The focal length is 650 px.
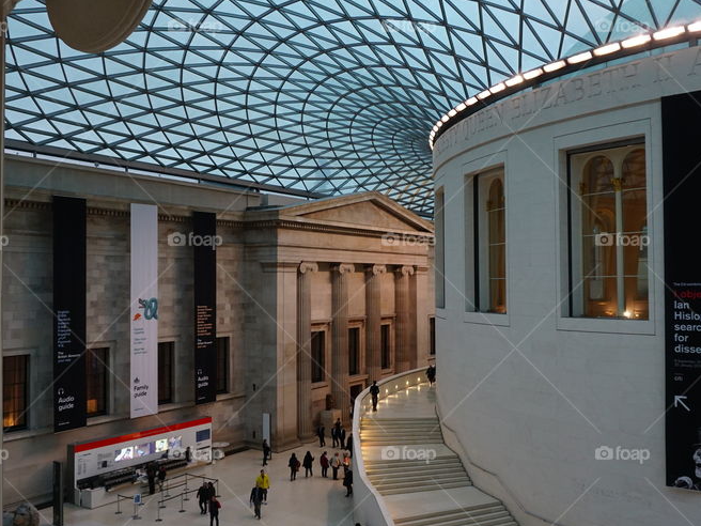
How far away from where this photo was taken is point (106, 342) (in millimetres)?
28495

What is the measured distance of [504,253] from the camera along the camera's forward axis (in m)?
22.7

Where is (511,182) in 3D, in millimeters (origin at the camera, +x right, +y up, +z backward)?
(5257, 2633, -21011)

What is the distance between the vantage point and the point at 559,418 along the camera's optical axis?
19.0m

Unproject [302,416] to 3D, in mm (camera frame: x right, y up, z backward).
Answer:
(-2566, -8390, -35897)

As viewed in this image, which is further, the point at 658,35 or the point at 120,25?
the point at 658,35

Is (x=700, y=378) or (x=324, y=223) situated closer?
(x=700, y=378)

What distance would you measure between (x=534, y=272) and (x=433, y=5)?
14001 millimetres

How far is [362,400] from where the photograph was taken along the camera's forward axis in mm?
31189

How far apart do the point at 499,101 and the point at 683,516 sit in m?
14.4

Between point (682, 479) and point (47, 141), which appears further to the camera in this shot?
point (47, 141)

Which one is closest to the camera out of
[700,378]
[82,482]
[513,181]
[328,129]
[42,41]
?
[700,378]

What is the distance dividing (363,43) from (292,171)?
2267cm

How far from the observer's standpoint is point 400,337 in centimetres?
4525

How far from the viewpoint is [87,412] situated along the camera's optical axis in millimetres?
27662

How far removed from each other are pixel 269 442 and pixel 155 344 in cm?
846

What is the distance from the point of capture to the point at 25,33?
3019cm

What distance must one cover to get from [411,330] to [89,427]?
23.7 metres

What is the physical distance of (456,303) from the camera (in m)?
24.7

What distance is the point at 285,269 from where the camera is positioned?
35480mm

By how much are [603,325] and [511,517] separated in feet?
23.7

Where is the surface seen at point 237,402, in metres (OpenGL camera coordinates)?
(-5.86, -7.30, -34.52)

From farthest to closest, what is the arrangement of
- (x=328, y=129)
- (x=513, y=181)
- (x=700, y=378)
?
(x=328, y=129) → (x=513, y=181) → (x=700, y=378)
